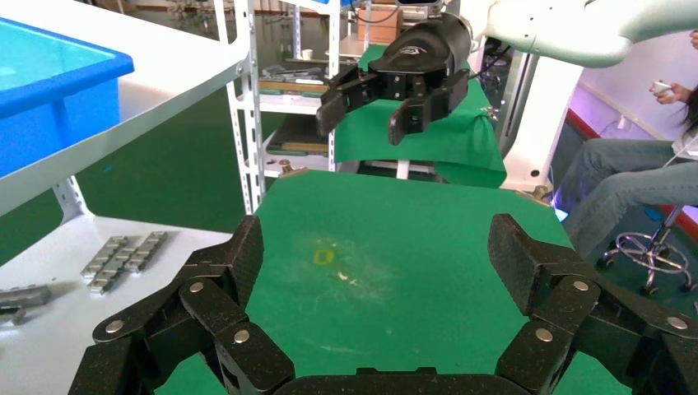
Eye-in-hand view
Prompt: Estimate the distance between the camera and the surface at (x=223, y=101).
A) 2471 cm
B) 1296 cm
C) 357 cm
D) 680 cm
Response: C

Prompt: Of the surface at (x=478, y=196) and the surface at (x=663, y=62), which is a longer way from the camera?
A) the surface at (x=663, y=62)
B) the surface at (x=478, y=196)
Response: A

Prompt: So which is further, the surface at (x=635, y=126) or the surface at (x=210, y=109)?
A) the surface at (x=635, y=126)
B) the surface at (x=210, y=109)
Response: B

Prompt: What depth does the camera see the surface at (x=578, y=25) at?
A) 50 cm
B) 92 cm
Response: A

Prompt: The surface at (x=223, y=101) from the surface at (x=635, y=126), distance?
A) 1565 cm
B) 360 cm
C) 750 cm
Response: B

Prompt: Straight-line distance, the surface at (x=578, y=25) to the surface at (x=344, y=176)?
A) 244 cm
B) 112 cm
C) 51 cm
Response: C

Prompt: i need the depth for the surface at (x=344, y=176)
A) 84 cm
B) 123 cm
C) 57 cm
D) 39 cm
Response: A

